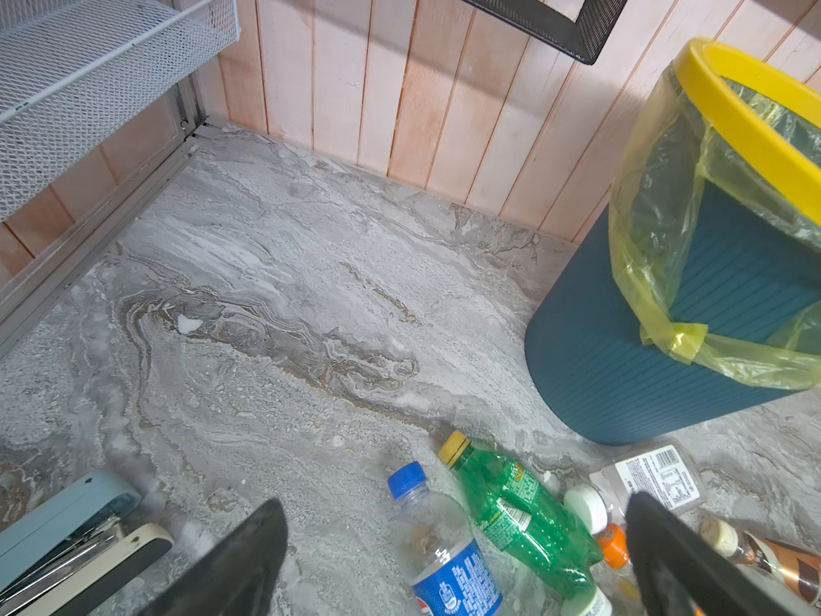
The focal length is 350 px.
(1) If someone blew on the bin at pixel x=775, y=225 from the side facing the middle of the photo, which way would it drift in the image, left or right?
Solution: right
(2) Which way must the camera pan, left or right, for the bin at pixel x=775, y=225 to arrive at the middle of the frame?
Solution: right
